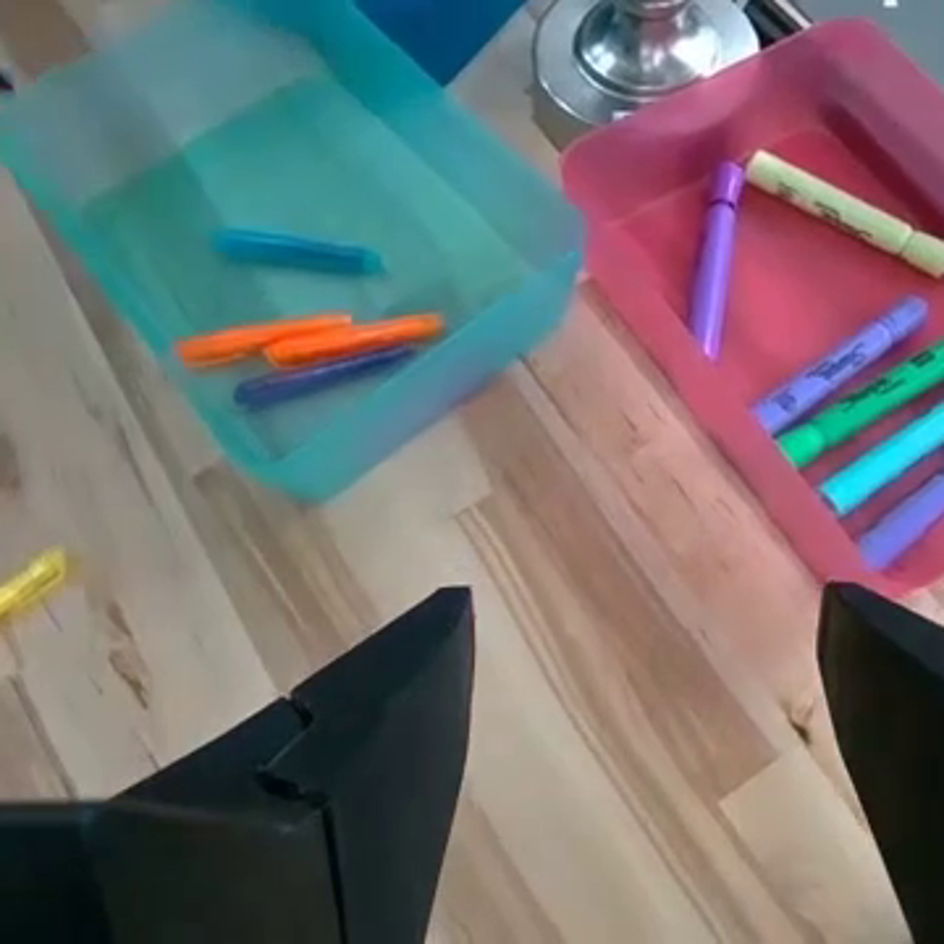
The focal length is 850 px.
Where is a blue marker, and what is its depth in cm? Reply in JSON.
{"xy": [260, 247], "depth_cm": 45.0}
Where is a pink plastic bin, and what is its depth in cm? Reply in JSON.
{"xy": [832, 103], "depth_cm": 46.5}
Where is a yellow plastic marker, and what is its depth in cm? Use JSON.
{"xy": [40, 578], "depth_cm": 38.2}
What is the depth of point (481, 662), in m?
0.372
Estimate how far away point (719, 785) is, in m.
0.353
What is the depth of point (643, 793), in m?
0.352
